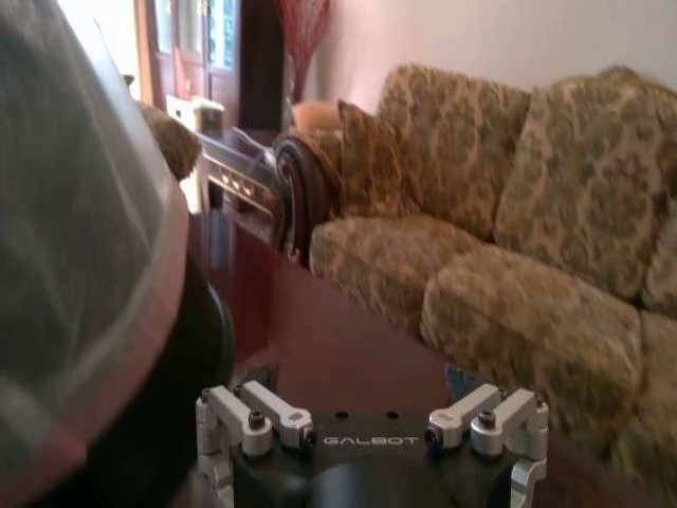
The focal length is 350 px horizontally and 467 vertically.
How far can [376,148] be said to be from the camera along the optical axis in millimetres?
1554

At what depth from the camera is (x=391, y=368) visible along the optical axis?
0.68m

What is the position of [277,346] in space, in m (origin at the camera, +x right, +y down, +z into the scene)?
(-0.126, 0.129, 0.676)

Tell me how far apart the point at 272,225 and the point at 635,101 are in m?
1.57

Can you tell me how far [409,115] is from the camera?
177.1cm

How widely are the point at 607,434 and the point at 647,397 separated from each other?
114 millimetres

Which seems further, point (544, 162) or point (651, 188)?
point (544, 162)

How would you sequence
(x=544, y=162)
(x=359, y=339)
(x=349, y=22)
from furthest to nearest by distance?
(x=349, y=22), (x=544, y=162), (x=359, y=339)

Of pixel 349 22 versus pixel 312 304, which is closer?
pixel 312 304

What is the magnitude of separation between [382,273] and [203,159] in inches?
56.72

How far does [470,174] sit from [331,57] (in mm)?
1343

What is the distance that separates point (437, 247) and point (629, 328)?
63.8 cm

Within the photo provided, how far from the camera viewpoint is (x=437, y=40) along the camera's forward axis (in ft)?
6.39

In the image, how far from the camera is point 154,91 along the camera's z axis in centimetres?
350.8

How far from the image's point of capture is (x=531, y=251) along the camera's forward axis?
1433 mm

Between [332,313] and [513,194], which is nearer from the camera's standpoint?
[332,313]

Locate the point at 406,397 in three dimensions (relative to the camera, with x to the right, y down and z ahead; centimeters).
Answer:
(11.8, 18.9, 62.4)

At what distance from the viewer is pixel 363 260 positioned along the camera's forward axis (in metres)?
1.28

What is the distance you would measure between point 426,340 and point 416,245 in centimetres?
30.3

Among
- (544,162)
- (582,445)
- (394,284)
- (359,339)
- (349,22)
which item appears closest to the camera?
(359,339)

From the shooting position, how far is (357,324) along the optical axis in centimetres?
78.9

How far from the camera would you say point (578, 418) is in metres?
0.87

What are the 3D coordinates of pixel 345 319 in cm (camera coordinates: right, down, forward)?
(0.8, 10.4, 79.6)
